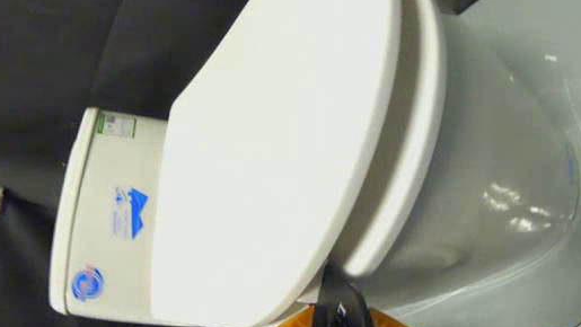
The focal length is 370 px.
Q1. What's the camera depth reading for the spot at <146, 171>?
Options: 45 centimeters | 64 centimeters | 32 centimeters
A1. 45 centimeters

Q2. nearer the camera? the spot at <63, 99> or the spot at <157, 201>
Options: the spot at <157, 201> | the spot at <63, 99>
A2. the spot at <157, 201>

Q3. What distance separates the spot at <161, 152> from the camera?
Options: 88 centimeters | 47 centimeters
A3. 47 centimeters

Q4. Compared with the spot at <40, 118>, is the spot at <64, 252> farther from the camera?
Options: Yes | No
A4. No

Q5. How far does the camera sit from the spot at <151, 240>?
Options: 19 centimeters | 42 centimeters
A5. 42 centimeters

